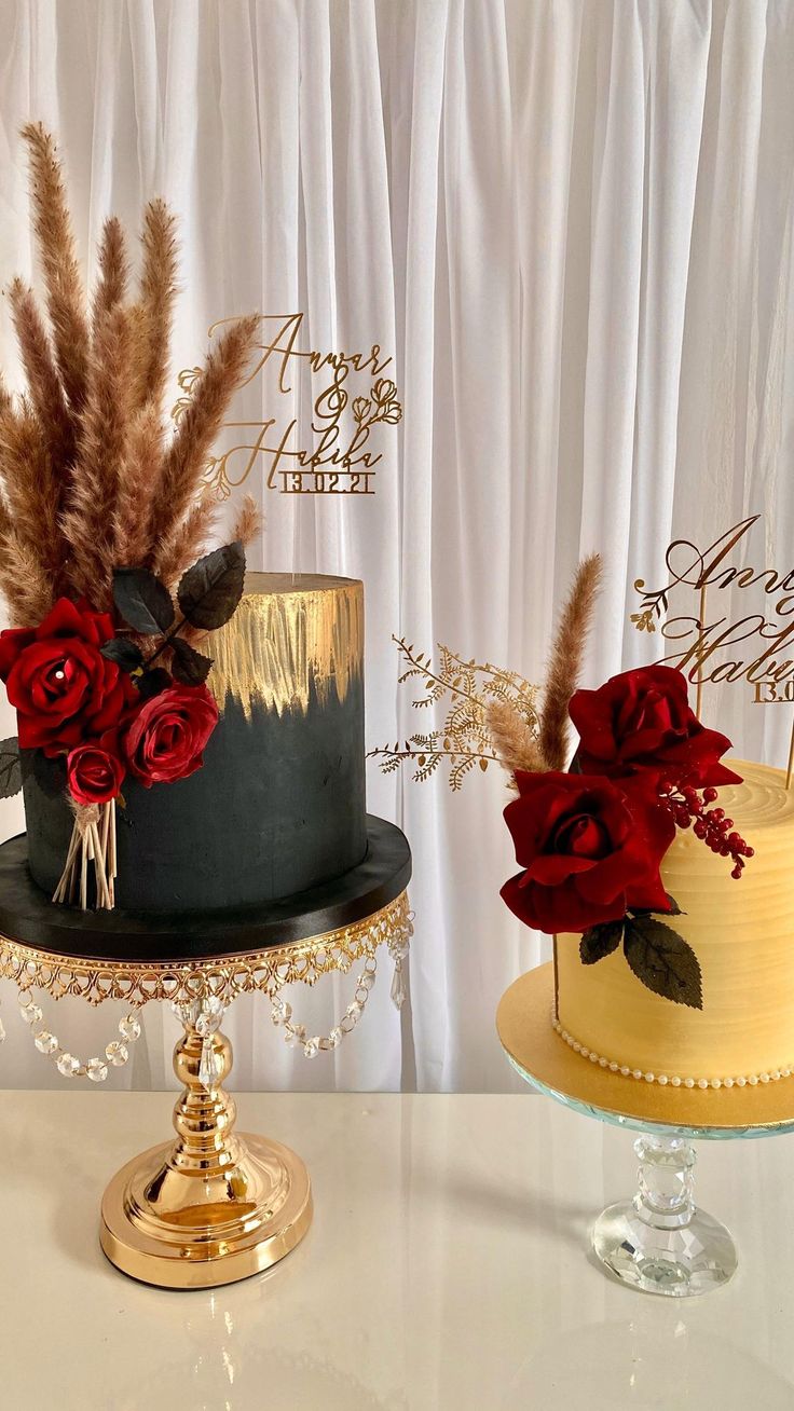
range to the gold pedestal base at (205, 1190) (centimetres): 90.3
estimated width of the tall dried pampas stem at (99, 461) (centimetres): 2.2
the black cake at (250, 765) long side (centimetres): 21.4
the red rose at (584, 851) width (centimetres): 9.1
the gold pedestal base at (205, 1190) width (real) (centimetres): 12.4
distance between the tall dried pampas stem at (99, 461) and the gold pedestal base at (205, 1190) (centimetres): 46.0
